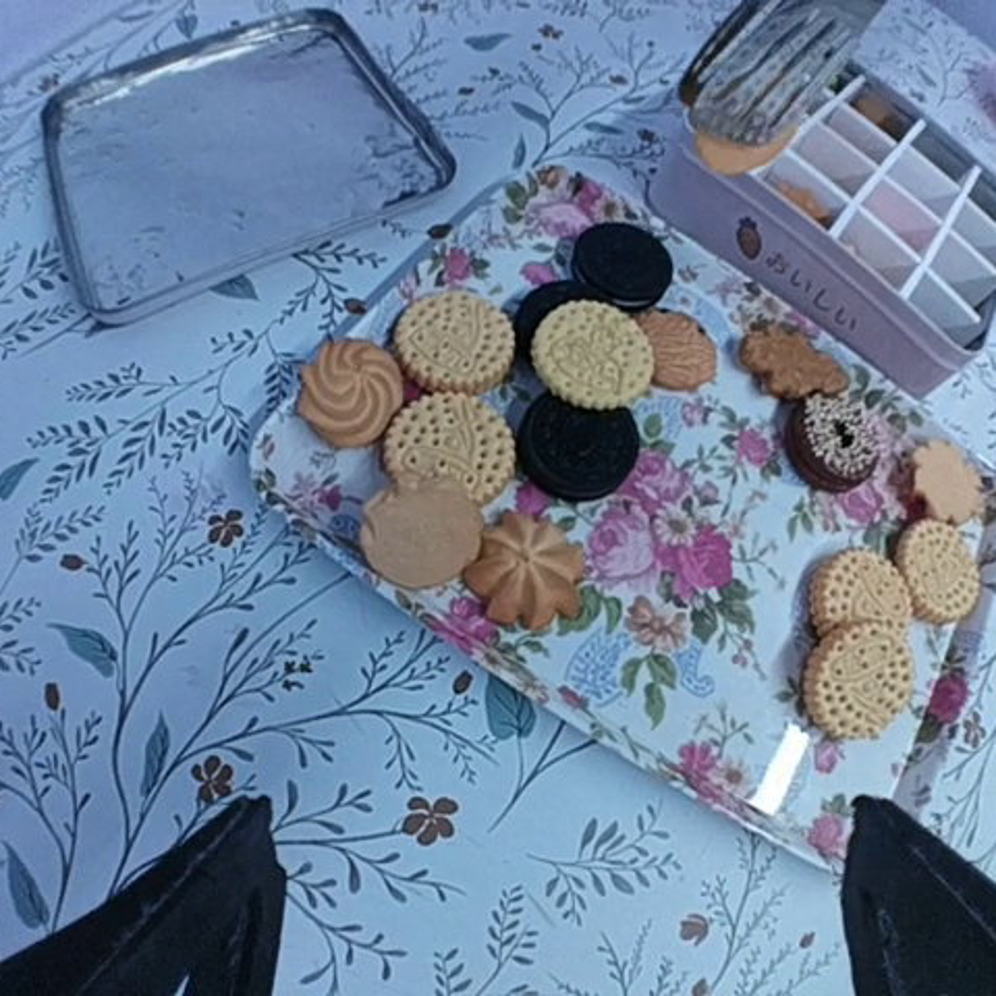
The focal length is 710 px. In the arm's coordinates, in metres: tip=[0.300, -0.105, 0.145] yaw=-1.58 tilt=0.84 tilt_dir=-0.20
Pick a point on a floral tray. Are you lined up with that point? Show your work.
Floral tray: pixel (679, 658)
Going straight down, the gripper lands at: (474, 794)
Gap right in the picture ≈ 0.074 m
Gap up in the picture ≈ 0.050 m
Picture right, in the arm's axes = (cos(yaw), sin(yaw)) = (cos(-1.58), sin(-1.58)) = (-0.009, -1.000)
Picture up, in the arm's axes = (-sin(yaw), cos(yaw)) = (1.000, -0.009)
Move = gap right × picture right + gap up × picture up = 0.074 × (-0.009, -1.000) + 0.050 × (1.000, -0.009) = (0.049, -0.074) m
New position = tip + move = (0.300, -0.105) + (0.049, -0.074) = (0.349, -0.179) m
Length of the move = √(0.049² + (-0.074)²) = 0.089 m
Lined up (within 0.02 m)? 0.089 ≥ 0.02, so no
